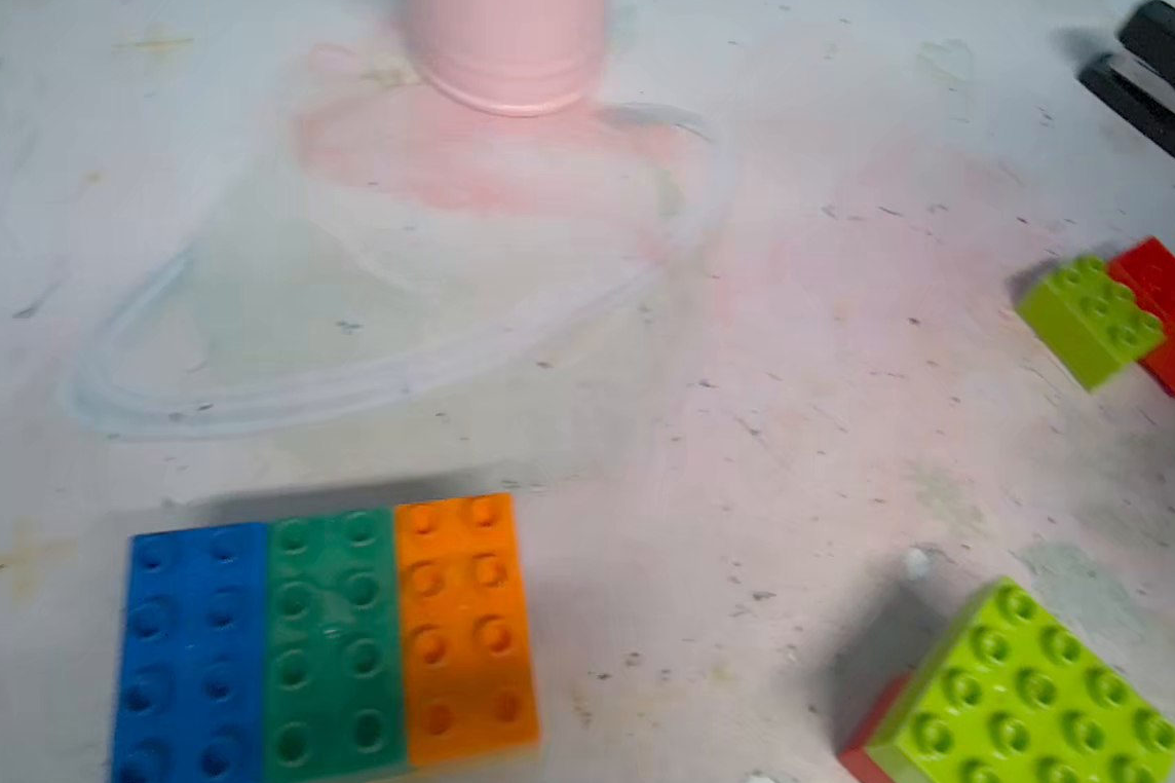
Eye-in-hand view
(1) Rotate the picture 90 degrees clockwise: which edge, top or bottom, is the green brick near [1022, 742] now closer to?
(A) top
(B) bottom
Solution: B
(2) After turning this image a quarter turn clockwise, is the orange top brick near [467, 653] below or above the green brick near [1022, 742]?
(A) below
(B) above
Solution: B
